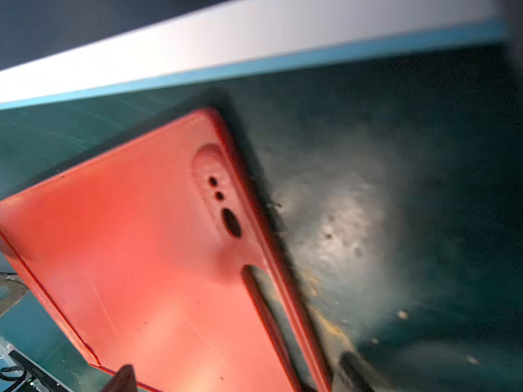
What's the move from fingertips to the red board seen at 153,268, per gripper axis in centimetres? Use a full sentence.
For the jaws to reach the red board seen at 153,268, they need to travel 3.0 centimetres to the left, 2.2 centimetres up and 3.2 centimetres forward.

